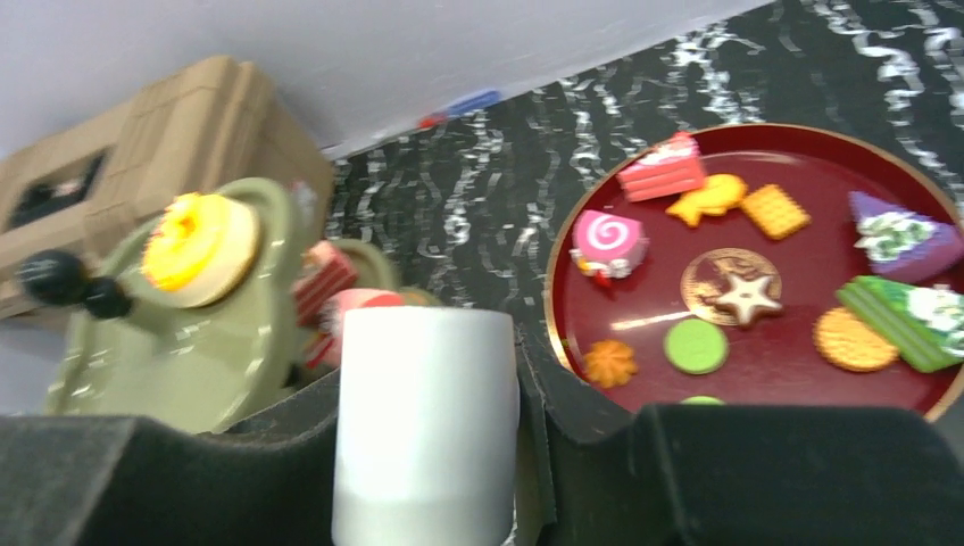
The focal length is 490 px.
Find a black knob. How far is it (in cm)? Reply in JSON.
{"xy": [51, 273], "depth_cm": 22.9}
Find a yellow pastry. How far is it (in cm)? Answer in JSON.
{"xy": [202, 245], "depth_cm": 26.6}
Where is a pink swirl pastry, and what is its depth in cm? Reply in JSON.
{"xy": [611, 241], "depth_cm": 43.2}
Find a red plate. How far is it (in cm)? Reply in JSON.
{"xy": [821, 164], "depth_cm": 42.0}
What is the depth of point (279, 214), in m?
0.276
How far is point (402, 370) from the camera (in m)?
0.079
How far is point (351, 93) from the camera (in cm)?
65.3
